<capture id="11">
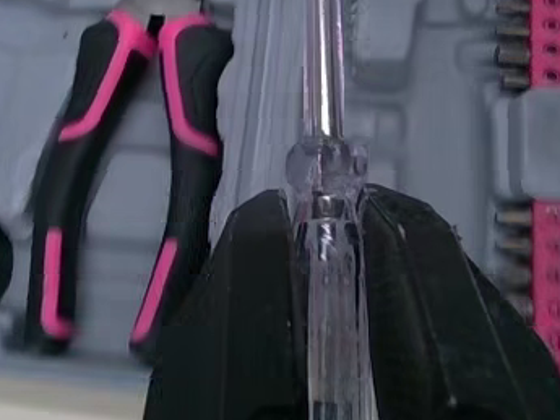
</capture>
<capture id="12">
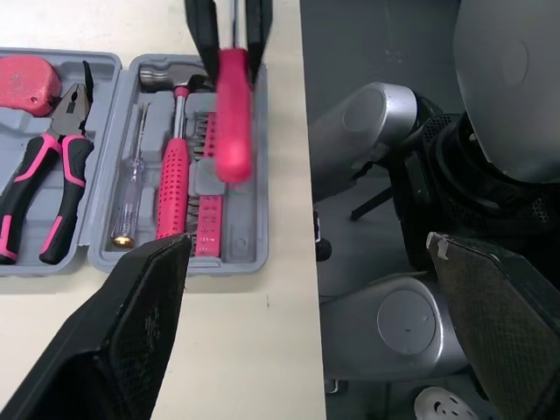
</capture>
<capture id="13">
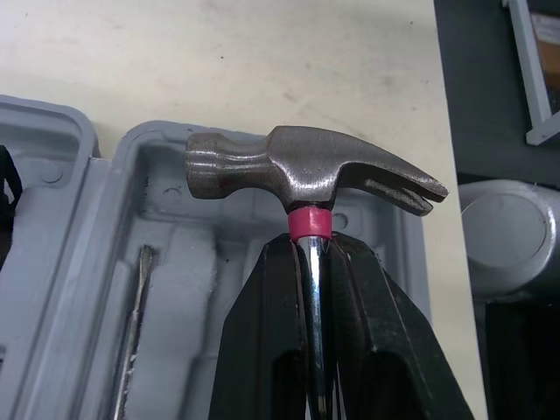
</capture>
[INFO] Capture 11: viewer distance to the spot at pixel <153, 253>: 19 centimeters
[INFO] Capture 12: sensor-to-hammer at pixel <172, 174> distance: 25 centimeters
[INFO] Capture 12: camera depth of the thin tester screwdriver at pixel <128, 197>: 25 centimeters
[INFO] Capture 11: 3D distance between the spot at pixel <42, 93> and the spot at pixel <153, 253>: 6 centimeters
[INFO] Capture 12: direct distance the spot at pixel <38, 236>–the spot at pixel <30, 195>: 3 centimeters
